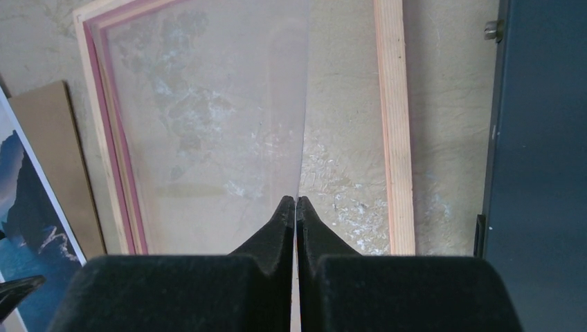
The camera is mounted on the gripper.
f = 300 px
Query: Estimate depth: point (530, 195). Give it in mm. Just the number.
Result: 161
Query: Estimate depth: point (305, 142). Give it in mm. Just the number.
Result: 257
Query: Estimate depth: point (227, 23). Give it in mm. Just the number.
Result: 267
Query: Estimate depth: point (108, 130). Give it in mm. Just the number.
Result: 343
